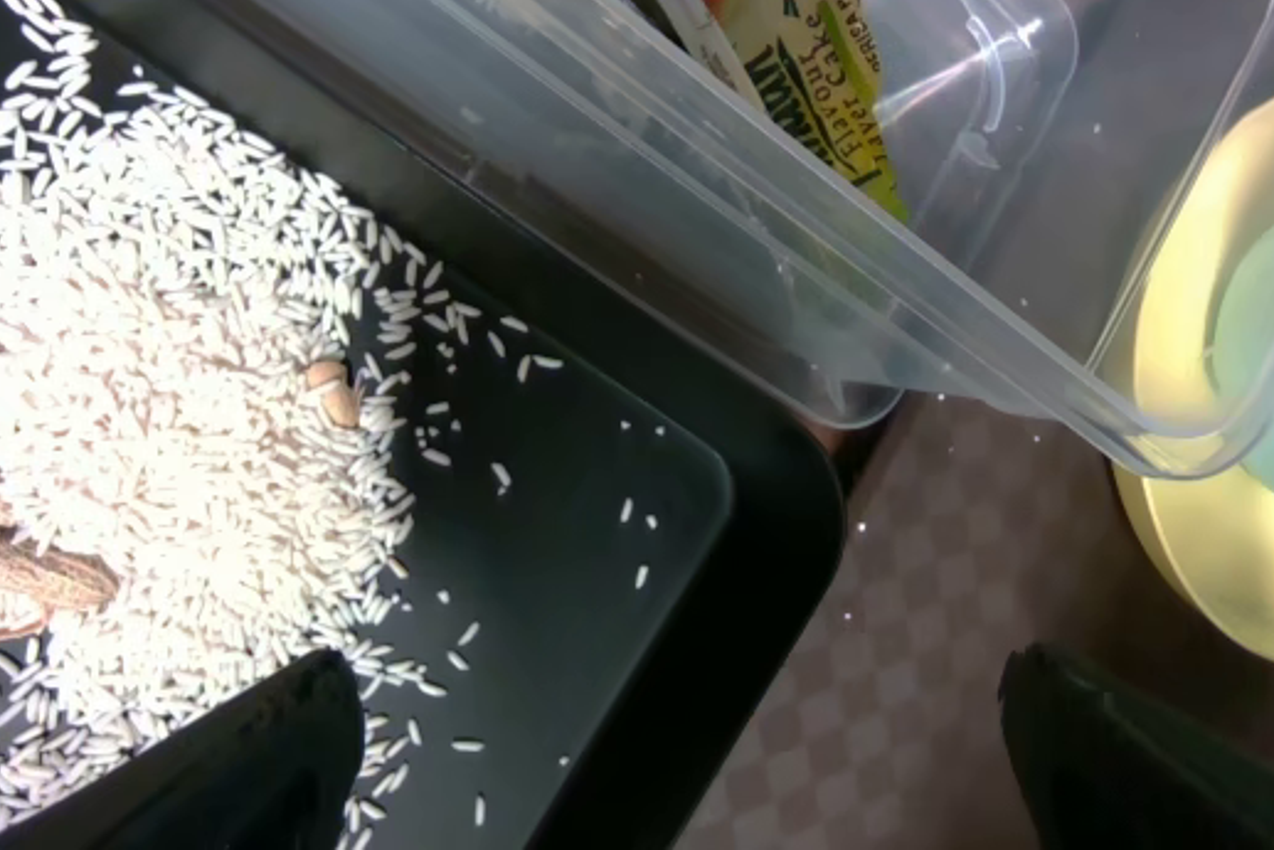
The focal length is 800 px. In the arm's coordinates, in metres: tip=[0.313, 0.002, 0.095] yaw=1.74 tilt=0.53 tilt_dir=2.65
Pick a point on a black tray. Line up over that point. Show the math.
Black tray: pixel (619, 518)
Going straight down, the gripper lands at: (526, 529)
Gap right in the picture ≈ 0.024 m
Gap up in the picture ≈ 0.001 m
Picture right, in the arm's axes = (cos(yaw), sin(yaw)) = (cos(1.74), sin(1.74)) = (-0.168, 0.986)
Picture up, in the arm's axes = (-sin(yaw), cos(yaw)) = (-0.986, -0.168)
Move = gap right × picture right + gap up × picture up = 0.024 × (-0.168, 0.986) + 0.001 × (-0.986, -0.168) = (-0.005, 0.023) m
Target = tip + move = (0.313, 0.002) + (-0.005, 0.023) = (0.308, 0.025) m
Length of the move = √((-0.005)² + 0.023²) = 0.024 m
Already lined up (within 0.02 m)? 0.024 ≥ 0.02, so no
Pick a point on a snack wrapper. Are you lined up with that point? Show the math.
Snack wrapper: pixel (814, 75)
Going straight down, the gripper lands at: (526, 529)
Gap right in the picture ≈ 0.062 m
Gap up in the picture ≈ 0.107 m
Picture right, in the arm's axes = (cos(yaw), sin(yaw)) = (cos(1.74), sin(1.74)) = (-0.168, 0.986)
Picture up, in the arm's axes = (-sin(yaw), cos(yaw)) = (-0.986, -0.168)
Move = gap right × picture right + gap up × picture up = 0.062 × (-0.168, 0.986) + 0.107 × (-0.986, -0.168) = (-0.116, 0.043) m
Target = tip + move = (0.313, 0.002) + (-0.116, 0.043) = (0.197, 0.045) m
Length of the move = √((-0.116)² + 0.043²) = 0.124 m
Lined up (within 0.02 m)? 0.124 ≥ 0.02, so no
